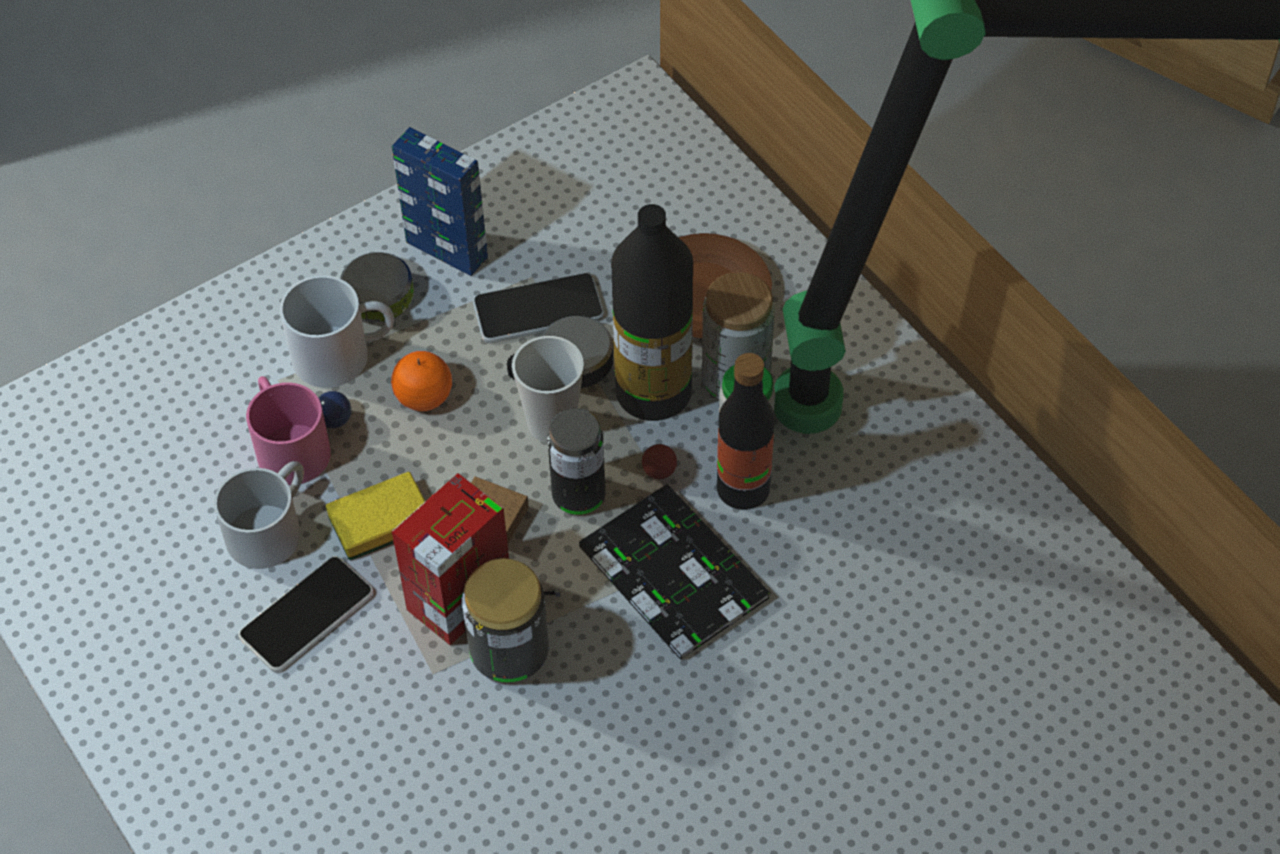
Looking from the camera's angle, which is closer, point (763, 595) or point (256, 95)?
point (763, 595)

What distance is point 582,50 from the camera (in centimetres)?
388.9

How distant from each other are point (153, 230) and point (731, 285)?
1.483 meters

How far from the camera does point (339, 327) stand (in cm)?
265.3

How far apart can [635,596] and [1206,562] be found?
60.8 cm

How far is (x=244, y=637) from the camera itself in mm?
2411

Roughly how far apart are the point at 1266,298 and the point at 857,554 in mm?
1369

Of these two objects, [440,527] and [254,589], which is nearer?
[440,527]

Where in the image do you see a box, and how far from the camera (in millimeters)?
(440, 200), 2613 millimeters

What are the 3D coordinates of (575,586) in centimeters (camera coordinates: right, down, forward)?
(-7.0, 17.3, 245.2)

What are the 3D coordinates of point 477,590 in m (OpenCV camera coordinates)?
(-0.166, 0.167, 2.305)

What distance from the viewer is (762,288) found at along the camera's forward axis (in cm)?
249.3

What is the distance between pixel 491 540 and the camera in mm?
2342

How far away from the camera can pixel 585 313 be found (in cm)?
265.6

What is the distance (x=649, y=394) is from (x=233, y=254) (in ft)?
4.304

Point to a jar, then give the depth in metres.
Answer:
(505, 620), 2.285 metres

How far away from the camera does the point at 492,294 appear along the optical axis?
2673 millimetres

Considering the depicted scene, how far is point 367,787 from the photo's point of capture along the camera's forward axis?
2.318m

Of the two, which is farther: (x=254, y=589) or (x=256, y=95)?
(x=256, y=95)
